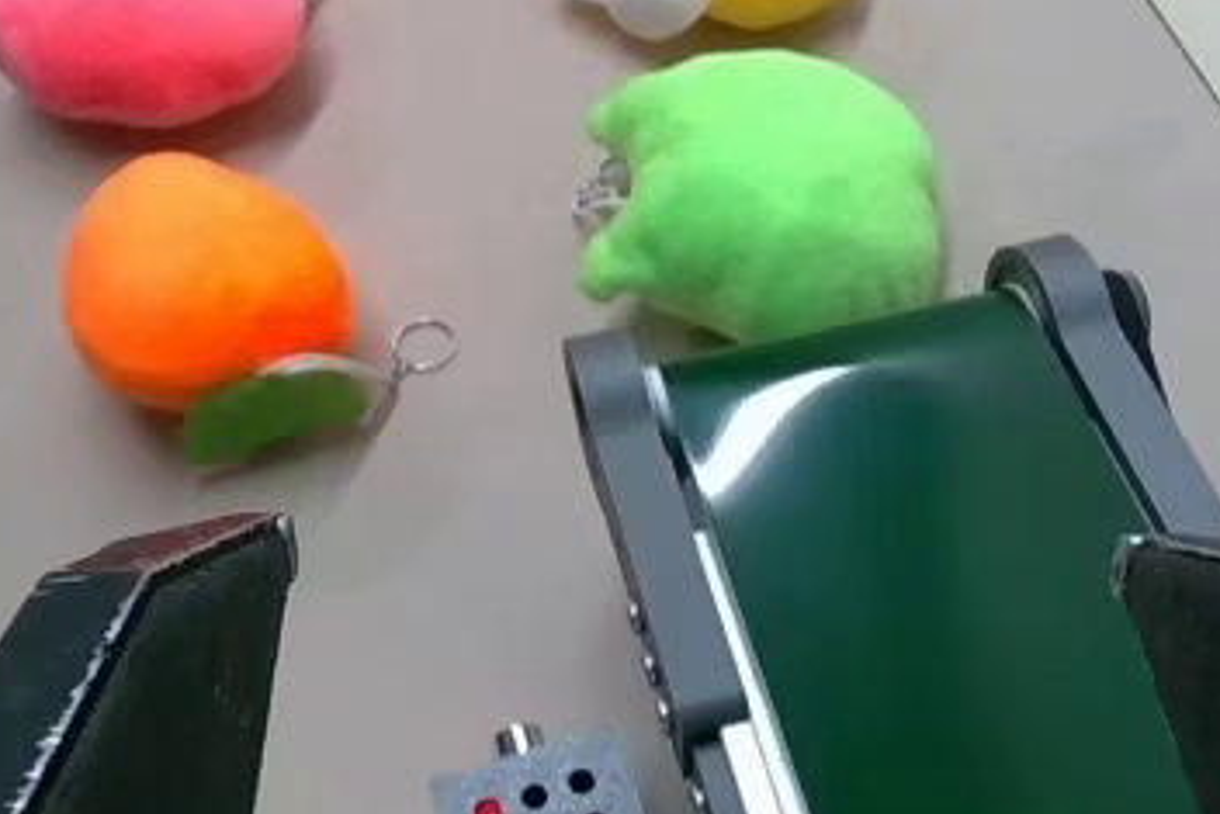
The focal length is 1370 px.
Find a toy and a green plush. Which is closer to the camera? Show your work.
Toy: pixel (147, 8), depth ≈ 39.0 cm
Green plush: pixel (771, 206), depth ≈ 33.0 cm
Comparison: 33.0 < 39.0
Closer to the camera: green plush
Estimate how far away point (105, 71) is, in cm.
38.9
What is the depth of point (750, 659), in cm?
24.7
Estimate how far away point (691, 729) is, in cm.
23.7
